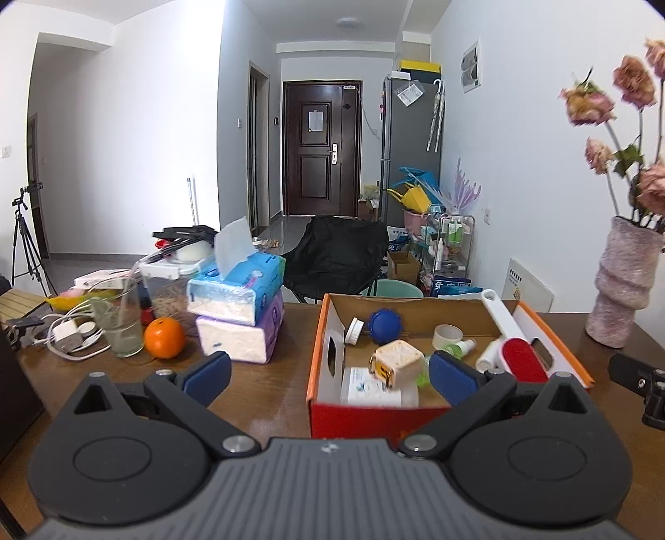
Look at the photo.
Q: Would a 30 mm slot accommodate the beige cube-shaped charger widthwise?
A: No
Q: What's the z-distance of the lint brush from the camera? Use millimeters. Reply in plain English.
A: The z-distance from the camera to the lint brush is 344 mm.
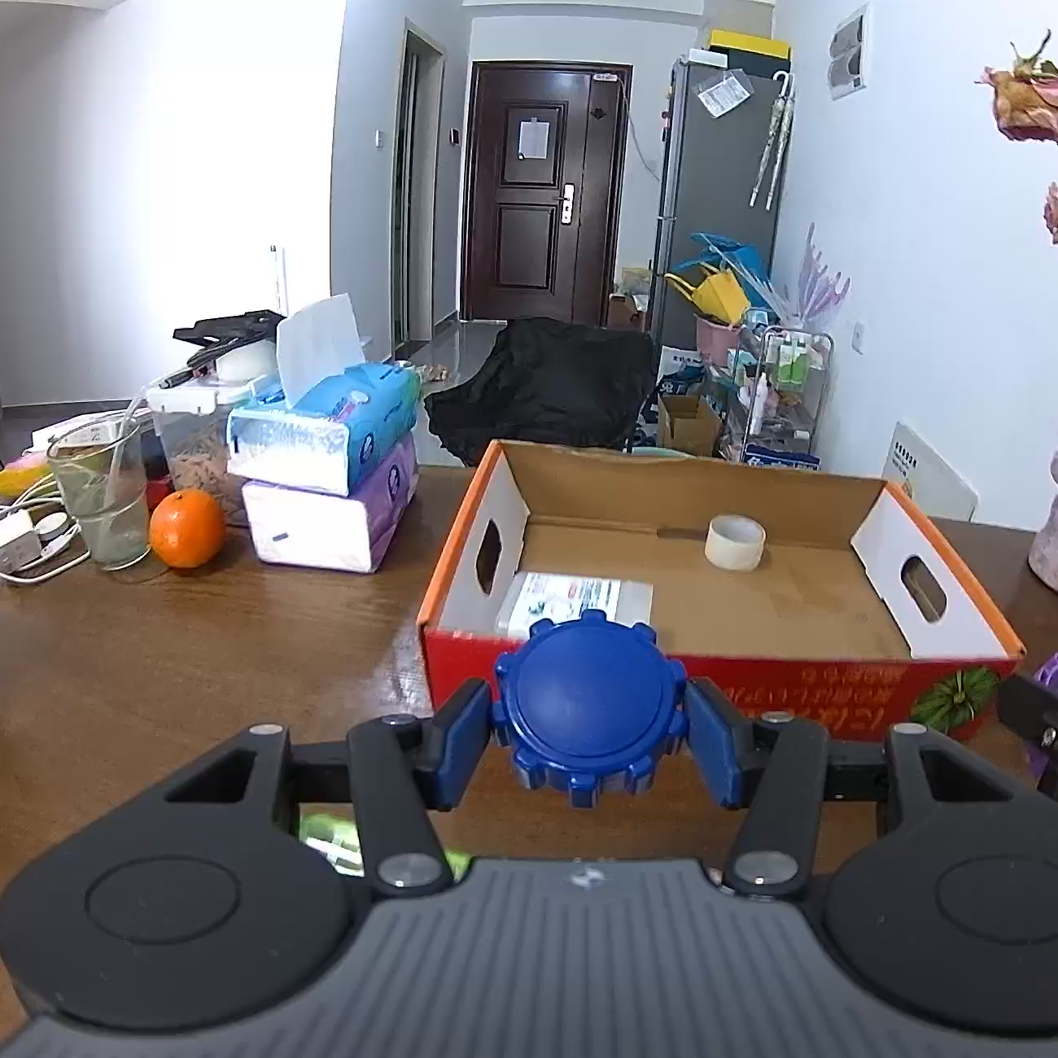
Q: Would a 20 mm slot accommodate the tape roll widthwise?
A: No
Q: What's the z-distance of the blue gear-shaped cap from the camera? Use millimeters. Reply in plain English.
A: The z-distance from the camera to the blue gear-shaped cap is 135 mm.
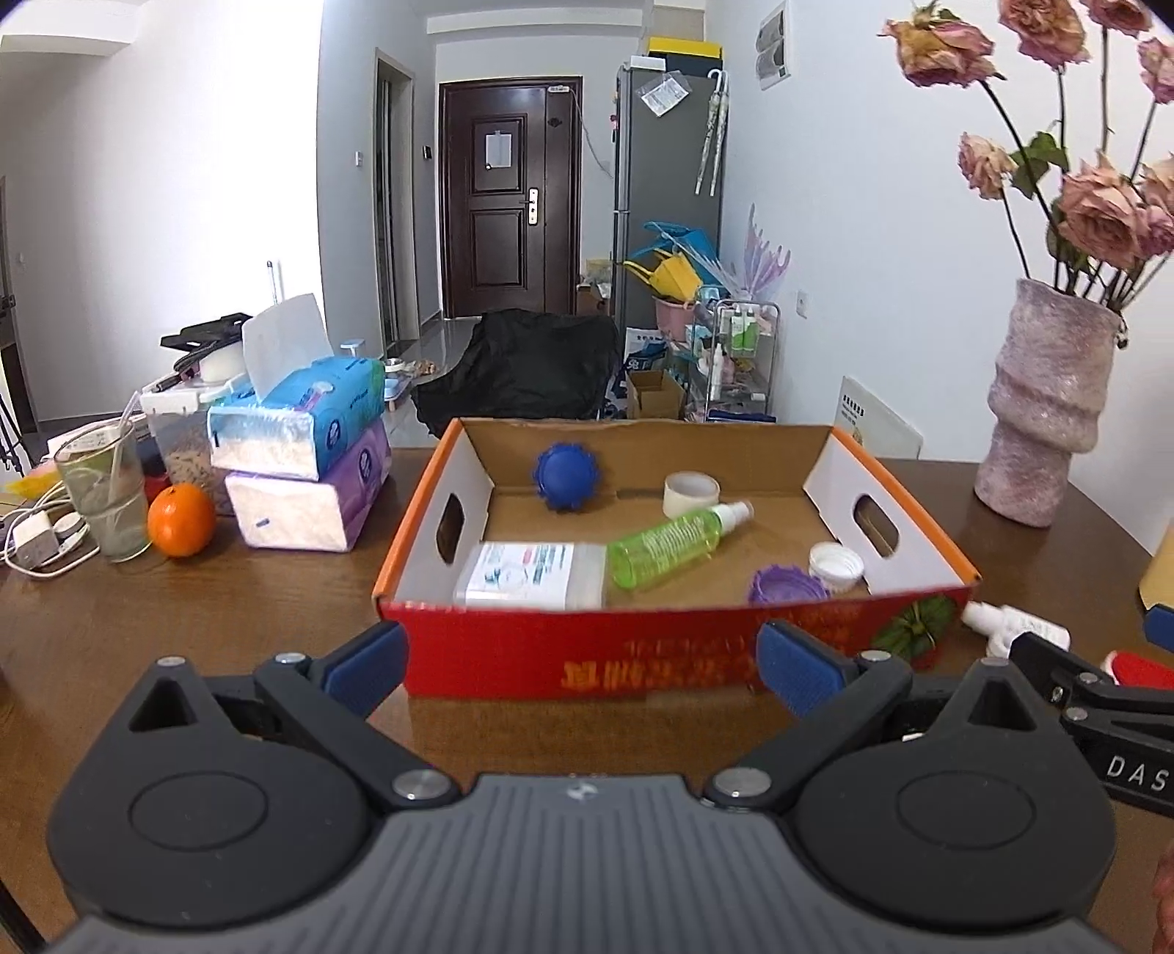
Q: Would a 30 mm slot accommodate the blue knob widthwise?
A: No
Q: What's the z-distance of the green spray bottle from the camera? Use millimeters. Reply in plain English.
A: The z-distance from the camera to the green spray bottle is 367 mm.
